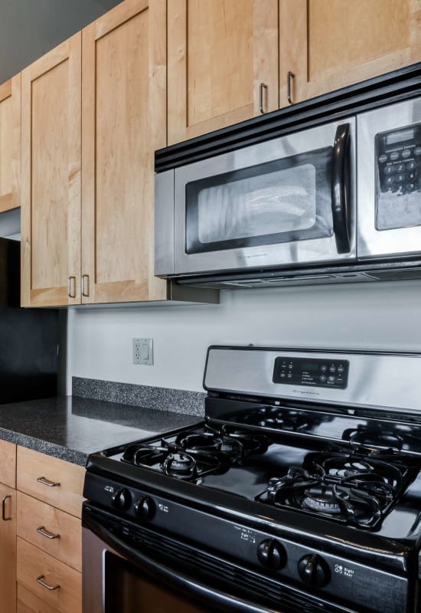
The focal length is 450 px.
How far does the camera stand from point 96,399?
2078mm

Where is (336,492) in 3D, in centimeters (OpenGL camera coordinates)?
(24, -36, -86)

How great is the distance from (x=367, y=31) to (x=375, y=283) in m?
0.64

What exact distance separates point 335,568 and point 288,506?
0.13m

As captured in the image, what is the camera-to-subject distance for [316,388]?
1.30m

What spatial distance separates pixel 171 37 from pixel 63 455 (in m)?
1.32

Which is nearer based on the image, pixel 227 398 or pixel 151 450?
pixel 151 450

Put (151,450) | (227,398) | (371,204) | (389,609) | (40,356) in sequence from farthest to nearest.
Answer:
(40,356), (227,398), (151,450), (371,204), (389,609)

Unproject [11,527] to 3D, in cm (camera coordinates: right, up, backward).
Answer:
(-66, -73, -149)

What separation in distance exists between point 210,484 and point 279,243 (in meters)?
0.61

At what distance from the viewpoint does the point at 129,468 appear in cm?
107

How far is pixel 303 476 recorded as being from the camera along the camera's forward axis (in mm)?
974

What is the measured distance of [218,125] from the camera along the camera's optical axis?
1.30 m

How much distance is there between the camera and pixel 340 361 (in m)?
1.29

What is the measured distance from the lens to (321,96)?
42.6 inches

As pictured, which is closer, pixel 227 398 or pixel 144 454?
pixel 144 454

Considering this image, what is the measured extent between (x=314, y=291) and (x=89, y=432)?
0.86 meters

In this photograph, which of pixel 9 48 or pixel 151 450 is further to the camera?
pixel 9 48

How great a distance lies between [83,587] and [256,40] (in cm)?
149

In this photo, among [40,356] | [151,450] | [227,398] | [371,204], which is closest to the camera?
[371,204]

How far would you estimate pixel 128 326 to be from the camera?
6.52 ft

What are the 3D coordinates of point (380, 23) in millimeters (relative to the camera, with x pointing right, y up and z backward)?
(383, 638, -1012)

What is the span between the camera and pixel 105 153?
164cm
